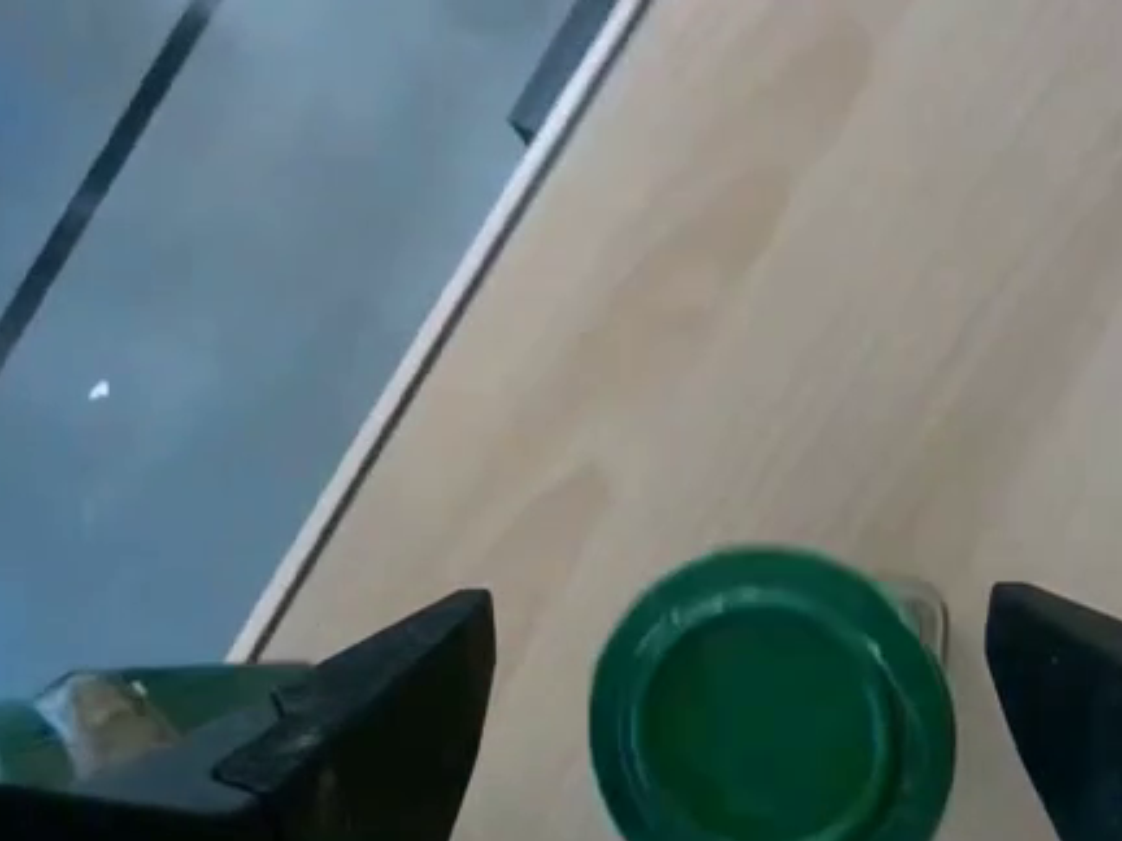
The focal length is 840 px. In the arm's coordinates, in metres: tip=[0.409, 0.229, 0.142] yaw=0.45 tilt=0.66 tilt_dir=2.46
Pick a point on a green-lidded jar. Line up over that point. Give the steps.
Green-lidded jar: pixel (772, 728)
Where the gripper would land: (733, 620)
Offset right in the image ≈ 0.007 m
Offset up in the image ≈ -0.013 m
Image right, in the arm's axes = (cos(yaw), sin(yaw)) = (cos(0.45), sin(0.45)) = (0.900, 0.435)
Image up, in the arm's axes = (-sin(yaw), cos(yaw)) = (-0.435, 0.900)
Move = offset right · image right + offset up · image up = 0.007 · (0.900, 0.435) + (-0.013) · (-0.435, 0.900) = (0.012, -0.009) m
Target = tip + move = (0.409, 0.229) + (0.012, -0.009) = (0.421, 0.220) m
Length of the move = √(0.012² + (-0.009)²) = 0.015 m
Lined up before the move (within 0.02 m)? 0.015 < 0.02, so yes
